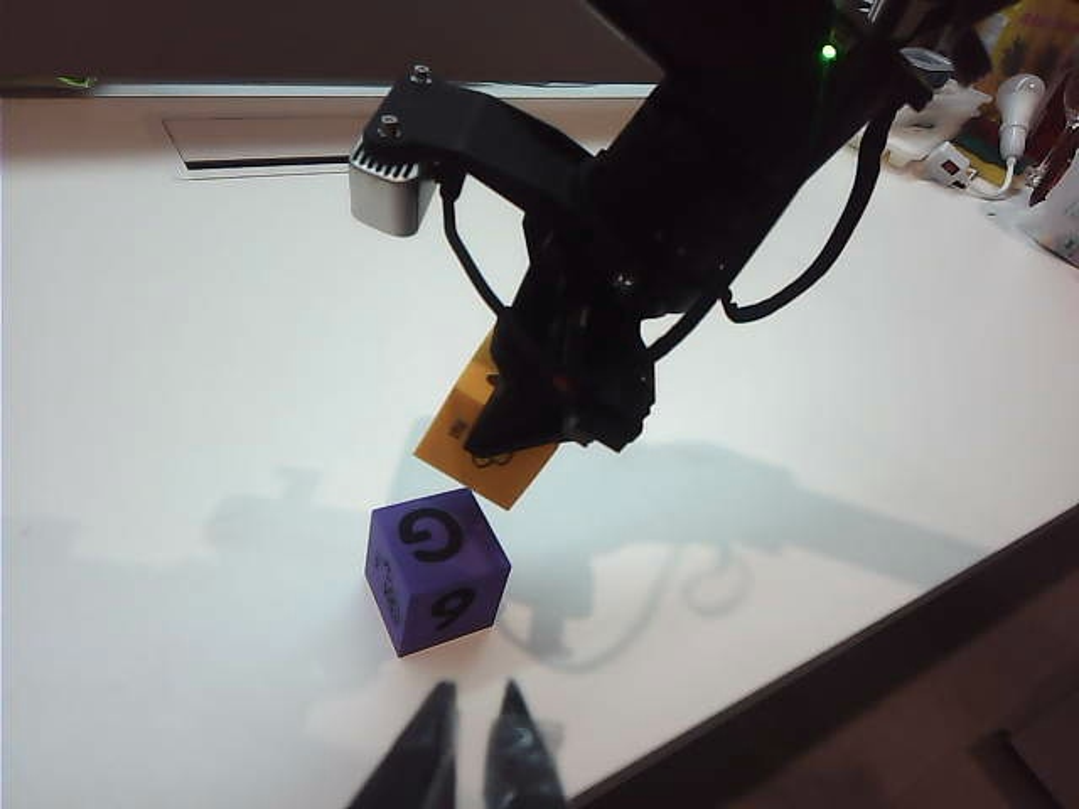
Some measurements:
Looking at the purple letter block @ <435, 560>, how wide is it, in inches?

2.5 in.

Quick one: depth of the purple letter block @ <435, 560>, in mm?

343 mm.

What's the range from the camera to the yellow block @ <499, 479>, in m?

0.335 m.

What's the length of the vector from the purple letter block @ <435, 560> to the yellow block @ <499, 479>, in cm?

4.8 cm.

